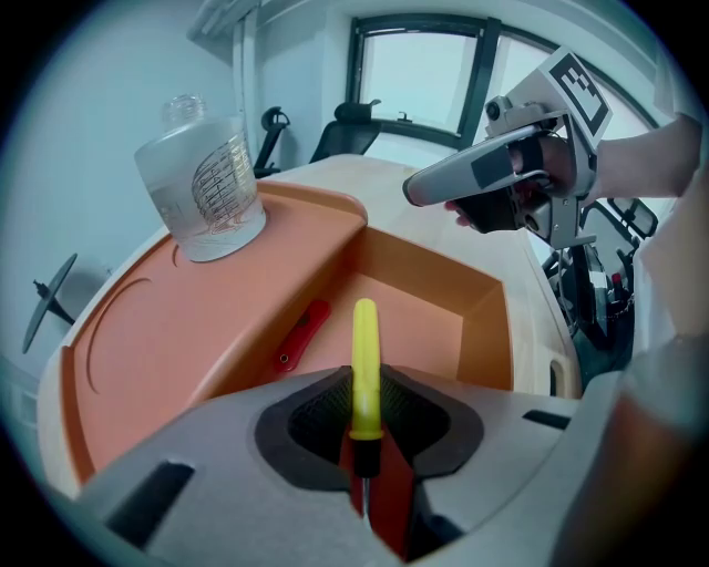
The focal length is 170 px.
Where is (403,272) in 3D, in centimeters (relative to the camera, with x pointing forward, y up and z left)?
(14.4, 1.0, -3.9)

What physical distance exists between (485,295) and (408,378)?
0.095m

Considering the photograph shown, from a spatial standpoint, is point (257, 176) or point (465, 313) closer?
point (465, 313)

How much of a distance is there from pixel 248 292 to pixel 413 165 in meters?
1.416

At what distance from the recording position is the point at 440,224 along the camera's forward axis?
274mm

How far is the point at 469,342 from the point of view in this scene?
121 millimetres

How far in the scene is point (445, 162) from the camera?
8.8 cm

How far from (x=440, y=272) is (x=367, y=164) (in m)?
0.591

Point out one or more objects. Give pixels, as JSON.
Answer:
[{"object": "box", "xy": [199, 322]}, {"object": "screwdriver", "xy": [365, 356]}]

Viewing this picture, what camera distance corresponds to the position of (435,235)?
9.72 inches

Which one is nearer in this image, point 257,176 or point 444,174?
point 444,174

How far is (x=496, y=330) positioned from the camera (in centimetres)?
9.3

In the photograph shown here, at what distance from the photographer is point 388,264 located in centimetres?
14.3

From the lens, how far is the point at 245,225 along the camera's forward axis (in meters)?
0.087

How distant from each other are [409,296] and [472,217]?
0.312 feet

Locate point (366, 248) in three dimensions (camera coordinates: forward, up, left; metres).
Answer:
(0.141, 0.030, -0.006)

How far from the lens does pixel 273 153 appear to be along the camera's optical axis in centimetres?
124.5

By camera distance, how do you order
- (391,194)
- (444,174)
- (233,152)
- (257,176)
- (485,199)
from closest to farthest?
(233,152)
(444,174)
(485,199)
(391,194)
(257,176)
